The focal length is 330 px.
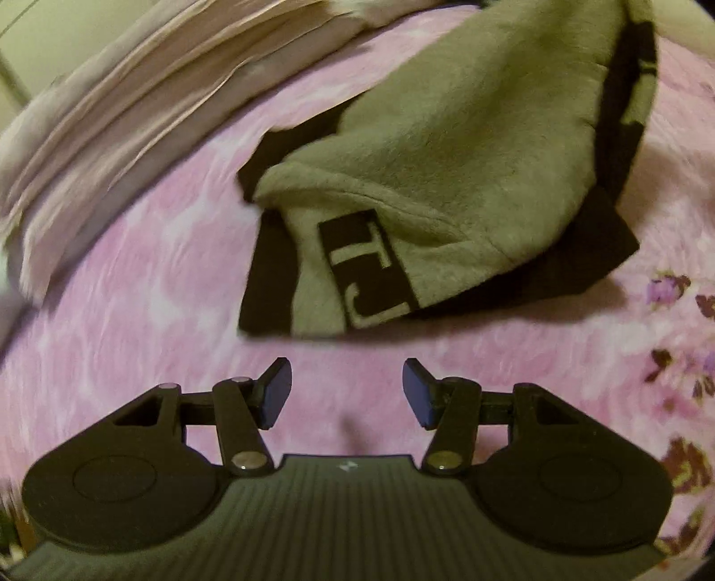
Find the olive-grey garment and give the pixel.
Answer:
(447, 147)

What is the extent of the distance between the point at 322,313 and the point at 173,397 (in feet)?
0.505

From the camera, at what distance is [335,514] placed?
0.046 m

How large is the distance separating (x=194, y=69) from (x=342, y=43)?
0.289 m

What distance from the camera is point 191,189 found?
408 millimetres

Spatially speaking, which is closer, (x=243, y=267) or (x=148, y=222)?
(x=243, y=267)

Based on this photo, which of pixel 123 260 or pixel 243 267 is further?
pixel 123 260

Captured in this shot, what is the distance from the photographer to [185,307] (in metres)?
0.295

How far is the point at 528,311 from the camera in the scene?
7.63 inches

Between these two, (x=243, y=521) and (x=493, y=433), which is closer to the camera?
(x=243, y=521)

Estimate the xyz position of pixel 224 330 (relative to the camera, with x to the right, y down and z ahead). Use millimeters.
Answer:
(-105, 41, 267)

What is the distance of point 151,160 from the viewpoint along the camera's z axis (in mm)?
425

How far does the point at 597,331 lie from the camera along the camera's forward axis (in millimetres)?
169

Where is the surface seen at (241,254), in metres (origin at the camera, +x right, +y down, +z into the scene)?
(-0.103, -0.028, 0.312)

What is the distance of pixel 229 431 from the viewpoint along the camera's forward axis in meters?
0.070

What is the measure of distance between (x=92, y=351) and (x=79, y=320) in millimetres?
83

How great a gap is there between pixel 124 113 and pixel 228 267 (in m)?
0.334

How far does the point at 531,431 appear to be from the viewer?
0.064 metres
